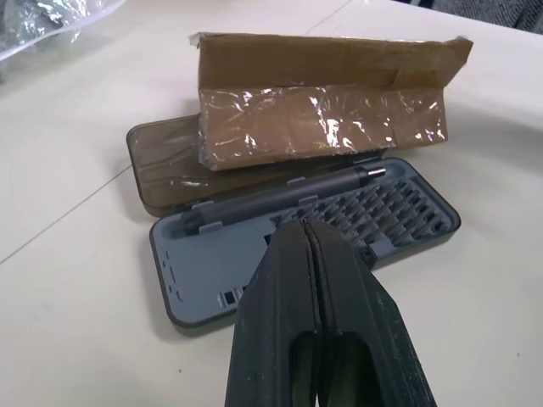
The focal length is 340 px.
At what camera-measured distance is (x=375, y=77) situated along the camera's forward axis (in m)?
0.260

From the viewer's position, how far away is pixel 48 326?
7.25 inches

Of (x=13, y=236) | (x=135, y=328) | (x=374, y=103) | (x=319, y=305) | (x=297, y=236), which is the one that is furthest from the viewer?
(x=374, y=103)

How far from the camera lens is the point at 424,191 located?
0.814 ft

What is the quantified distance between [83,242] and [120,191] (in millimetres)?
48

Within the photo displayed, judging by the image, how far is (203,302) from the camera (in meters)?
0.184

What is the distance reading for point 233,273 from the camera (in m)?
0.197

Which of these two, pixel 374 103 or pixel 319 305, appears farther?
pixel 374 103

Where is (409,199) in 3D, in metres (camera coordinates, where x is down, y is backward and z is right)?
(-0.004, -0.242, 0.099)

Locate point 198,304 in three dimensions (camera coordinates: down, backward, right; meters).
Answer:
(0.055, -0.183, -0.040)

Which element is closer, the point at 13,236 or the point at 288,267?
the point at 288,267

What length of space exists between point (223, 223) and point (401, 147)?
16.4 cm

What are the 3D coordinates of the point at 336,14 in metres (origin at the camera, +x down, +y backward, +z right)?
(-0.297, -0.519, 0.101)

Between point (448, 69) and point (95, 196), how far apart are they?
29.2 centimetres

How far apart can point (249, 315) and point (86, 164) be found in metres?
0.257

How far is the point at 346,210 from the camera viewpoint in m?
0.232

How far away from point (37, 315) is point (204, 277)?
9.6 centimetres

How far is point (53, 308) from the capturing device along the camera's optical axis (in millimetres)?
191

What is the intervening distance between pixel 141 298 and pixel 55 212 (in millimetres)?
101

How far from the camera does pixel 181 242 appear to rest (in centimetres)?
20.8

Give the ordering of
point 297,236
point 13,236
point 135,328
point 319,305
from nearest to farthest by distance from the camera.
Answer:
point 319,305
point 297,236
point 135,328
point 13,236

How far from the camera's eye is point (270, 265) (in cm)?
7.2

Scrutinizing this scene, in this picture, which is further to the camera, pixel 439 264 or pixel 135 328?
pixel 439 264
